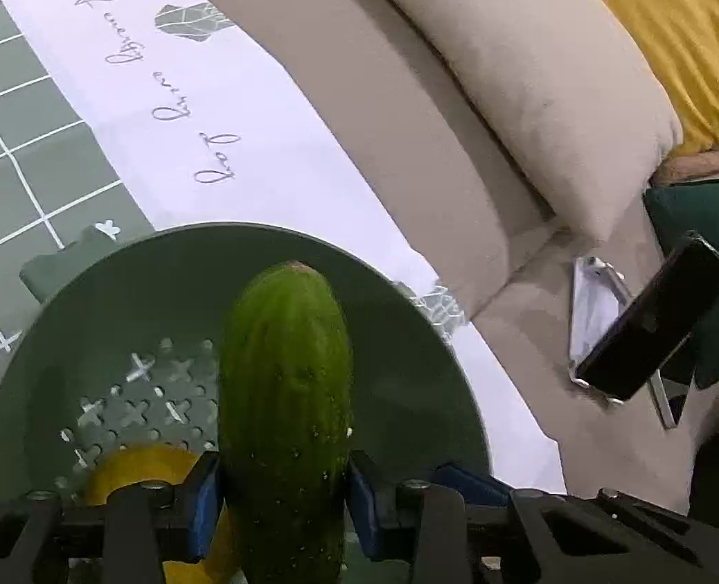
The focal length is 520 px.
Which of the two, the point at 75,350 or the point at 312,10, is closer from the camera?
the point at 75,350

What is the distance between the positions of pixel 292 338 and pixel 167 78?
0.268m

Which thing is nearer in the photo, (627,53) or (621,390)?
(621,390)

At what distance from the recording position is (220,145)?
30.0cm

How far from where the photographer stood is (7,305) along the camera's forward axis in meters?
0.198

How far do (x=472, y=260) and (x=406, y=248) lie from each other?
0.268 ft

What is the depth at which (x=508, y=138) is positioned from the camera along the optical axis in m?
0.432

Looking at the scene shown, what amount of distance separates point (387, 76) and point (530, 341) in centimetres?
25.1

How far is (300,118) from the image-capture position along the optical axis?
13.61 inches

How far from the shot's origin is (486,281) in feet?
1.388

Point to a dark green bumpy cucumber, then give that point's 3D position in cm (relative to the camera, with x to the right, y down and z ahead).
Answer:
(287, 404), at (-1.5, 2.4, 10.8)

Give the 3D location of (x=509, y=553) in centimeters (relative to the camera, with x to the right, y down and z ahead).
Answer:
(2.9, 4.7, 8.5)

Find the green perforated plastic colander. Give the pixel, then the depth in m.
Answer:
(453, 391), 0.223 m

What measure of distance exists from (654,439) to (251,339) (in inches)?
19.62

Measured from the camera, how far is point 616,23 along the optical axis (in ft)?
1.904

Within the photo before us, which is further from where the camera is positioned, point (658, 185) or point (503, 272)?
point (658, 185)

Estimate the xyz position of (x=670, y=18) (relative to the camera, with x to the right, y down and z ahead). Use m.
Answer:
(0.480, -0.417, 0.592)

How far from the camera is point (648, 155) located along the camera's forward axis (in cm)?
50.3

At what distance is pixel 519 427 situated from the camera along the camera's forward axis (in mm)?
347
